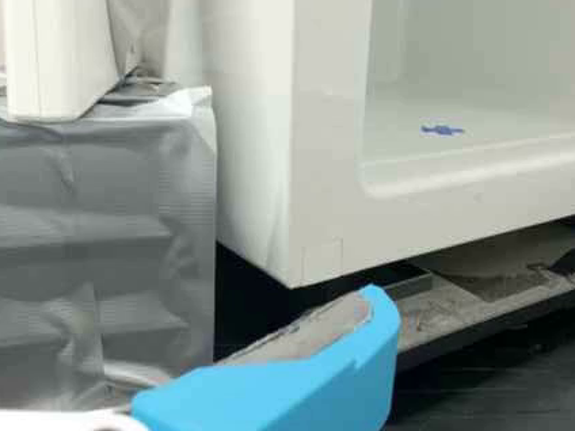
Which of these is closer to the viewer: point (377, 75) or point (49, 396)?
That would be point (49, 396).
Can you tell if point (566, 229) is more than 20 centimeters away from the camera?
Yes
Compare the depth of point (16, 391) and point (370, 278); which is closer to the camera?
It's point (16, 391).
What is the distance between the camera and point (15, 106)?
17.7 centimeters from the camera.
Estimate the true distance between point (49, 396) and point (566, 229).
Looks like 28.3 centimeters.
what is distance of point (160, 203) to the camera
Looks like 19.7 centimeters.
